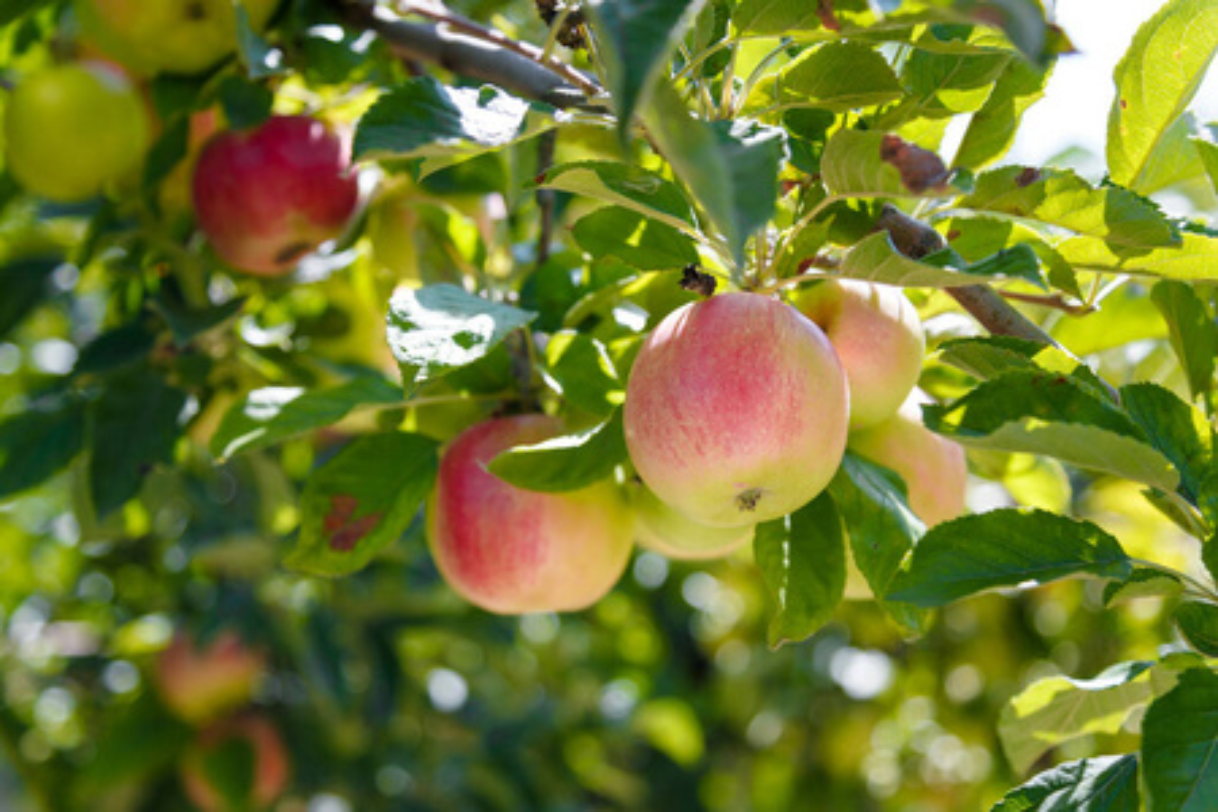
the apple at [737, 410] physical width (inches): 3
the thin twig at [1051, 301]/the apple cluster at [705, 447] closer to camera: apple cluster
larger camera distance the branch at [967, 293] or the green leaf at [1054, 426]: branch
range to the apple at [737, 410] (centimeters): 55
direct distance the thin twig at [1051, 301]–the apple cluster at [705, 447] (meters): 0.17
